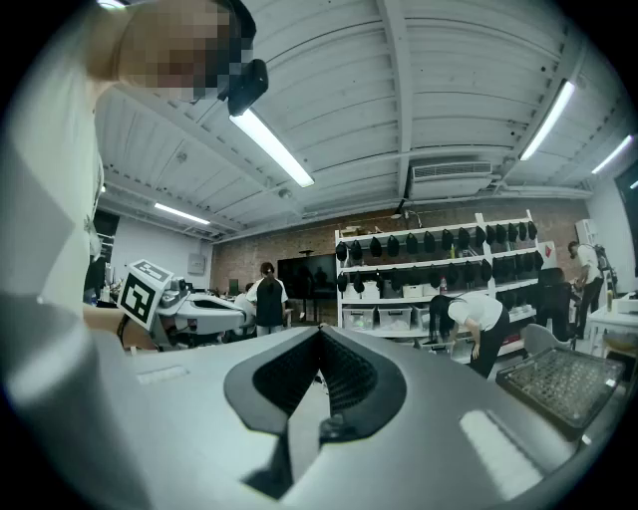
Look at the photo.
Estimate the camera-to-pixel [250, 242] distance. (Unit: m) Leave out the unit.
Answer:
3.87
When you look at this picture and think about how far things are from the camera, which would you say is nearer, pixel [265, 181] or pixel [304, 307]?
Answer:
pixel [265, 181]
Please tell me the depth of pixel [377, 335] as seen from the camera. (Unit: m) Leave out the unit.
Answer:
1.66
